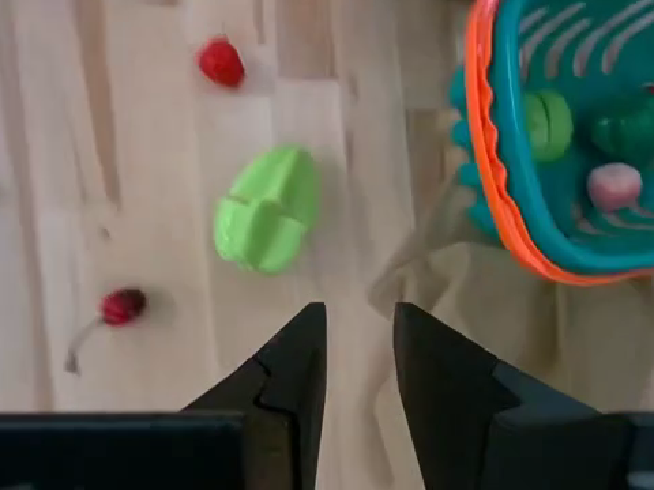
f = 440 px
Is the spot at pixel [104, 100] nearer than 20 inches to the camera or not? Reply YES or NO. YES
What's the camera's distance to the spot at pixel [412, 221]? Roughly is fine. 12 inches
The spot at pixel [318, 173]: less than 17 inches from camera? Reply YES or NO. YES
Who's farther from the camera here, the spot at pixel [42, 357] or the spot at pixel [616, 189]? the spot at pixel [616, 189]
What is the distance between the spot at pixel [42, 357] and the spot at pixel [412, 221], measured point to point? Roughly is fine. 9 inches
Identify whichever of the spot at pixel [324, 158] and the spot at pixel [63, 315] lies farther from the camera. the spot at pixel [324, 158]
How far is it from the spot at pixel [63, 315] over to the spot at pixel [104, 100]? Roughly is fine. 5 inches
